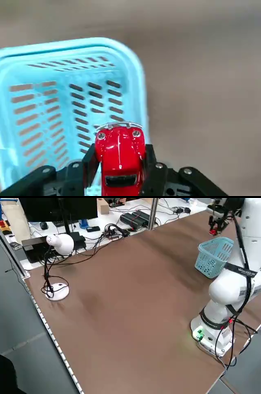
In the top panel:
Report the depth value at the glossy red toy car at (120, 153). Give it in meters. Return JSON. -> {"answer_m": 0.130}
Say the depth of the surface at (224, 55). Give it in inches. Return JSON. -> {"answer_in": 14.2}
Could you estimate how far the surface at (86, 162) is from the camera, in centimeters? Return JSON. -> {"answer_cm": 11.4}
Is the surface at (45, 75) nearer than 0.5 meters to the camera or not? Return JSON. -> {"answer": true}
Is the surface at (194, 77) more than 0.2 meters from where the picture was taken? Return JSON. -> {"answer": true}
